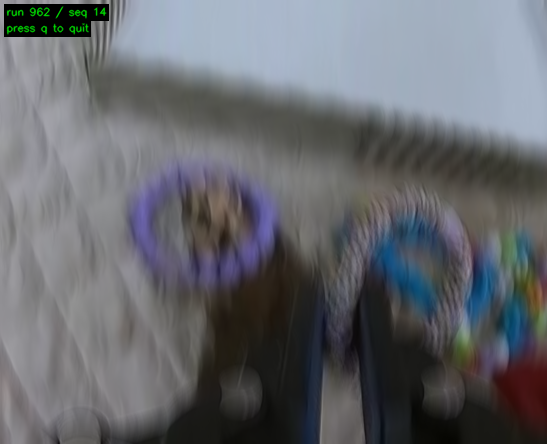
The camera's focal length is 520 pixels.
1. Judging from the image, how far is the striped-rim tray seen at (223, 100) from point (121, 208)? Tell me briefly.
Best guess: 2.8 inches.
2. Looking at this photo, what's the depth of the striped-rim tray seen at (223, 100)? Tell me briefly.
Roughly 9.9 inches from the viewpoint.
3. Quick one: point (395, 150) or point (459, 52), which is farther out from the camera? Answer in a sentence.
Point (459, 52) is the farther one.
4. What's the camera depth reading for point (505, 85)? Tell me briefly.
Close to 12.9 inches.
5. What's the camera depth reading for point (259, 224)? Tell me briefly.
About 8.9 inches.
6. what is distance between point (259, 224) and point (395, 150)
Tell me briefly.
Just about 3.7 inches.
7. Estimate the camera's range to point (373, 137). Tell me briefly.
10.4 inches from the camera.
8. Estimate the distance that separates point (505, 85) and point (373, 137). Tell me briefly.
~5.3 inches
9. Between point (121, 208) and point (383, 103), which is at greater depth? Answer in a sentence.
It's point (383, 103).
